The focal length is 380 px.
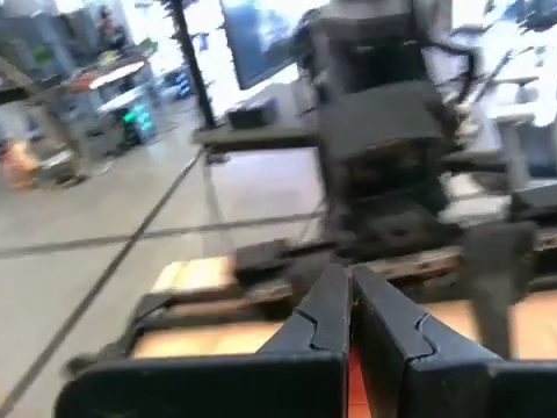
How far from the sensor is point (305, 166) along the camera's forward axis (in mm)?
3306

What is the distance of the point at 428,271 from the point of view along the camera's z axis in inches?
7.76

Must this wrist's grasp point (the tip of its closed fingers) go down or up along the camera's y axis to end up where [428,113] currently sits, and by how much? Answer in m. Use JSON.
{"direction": "up", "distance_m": 0.070}

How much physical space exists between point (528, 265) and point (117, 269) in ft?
8.649

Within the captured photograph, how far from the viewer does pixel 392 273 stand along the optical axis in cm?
20.0

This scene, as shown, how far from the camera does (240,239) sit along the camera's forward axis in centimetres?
252.6

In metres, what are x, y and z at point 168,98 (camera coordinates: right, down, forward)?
(-1.616, -1.652, 5.781)

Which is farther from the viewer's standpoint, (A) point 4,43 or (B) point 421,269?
(A) point 4,43

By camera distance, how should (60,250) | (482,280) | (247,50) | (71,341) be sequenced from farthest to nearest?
1. (60,250)
2. (71,341)
3. (247,50)
4. (482,280)

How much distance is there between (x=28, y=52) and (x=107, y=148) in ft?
4.029

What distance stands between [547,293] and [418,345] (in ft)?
1.921

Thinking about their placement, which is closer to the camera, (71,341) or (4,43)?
(71,341)

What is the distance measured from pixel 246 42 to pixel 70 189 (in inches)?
148.61

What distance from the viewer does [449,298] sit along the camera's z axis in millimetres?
537

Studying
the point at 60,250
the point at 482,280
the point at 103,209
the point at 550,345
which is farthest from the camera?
the point at 103,209

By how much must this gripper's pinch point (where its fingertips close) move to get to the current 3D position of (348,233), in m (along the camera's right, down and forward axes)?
(0.019, -0.006, 0.099)

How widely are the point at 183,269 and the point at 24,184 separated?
4.504m

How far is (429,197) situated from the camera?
0.651 feet

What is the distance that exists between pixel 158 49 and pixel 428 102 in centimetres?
584.6

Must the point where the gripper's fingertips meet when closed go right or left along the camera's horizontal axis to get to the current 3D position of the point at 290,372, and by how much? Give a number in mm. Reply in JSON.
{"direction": "left", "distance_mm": 19}

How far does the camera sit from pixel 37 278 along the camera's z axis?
2.654 meters

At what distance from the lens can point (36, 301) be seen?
7.904 ft

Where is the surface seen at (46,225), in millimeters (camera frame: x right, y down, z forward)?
(-1953, 144, 3363)

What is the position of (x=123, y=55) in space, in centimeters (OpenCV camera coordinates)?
(-198.5, -198.7, 505.1)

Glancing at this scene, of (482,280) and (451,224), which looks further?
(451,224)

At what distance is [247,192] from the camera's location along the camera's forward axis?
3107 millimetres

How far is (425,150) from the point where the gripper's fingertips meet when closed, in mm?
108
